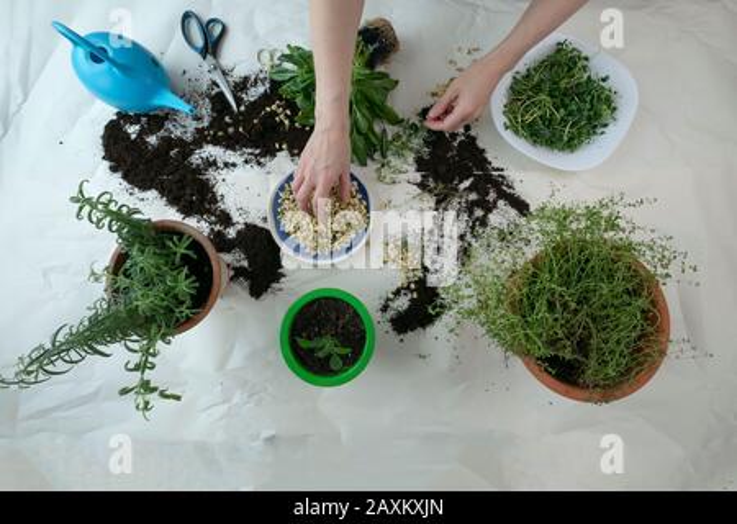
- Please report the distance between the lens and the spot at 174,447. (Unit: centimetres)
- Approx. 150.2 centimetres.
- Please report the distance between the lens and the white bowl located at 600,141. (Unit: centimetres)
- Approx. 151.4 centimetres.
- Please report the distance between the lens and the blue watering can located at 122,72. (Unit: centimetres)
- Approx. 146.6 centimetres.
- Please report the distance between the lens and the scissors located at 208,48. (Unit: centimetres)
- Approx. 156.1 centimetres.
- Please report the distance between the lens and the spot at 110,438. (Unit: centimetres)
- Approx. 150.3 centimetres.
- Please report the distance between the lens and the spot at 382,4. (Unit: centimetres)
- Approx. 160.8 centimetres.
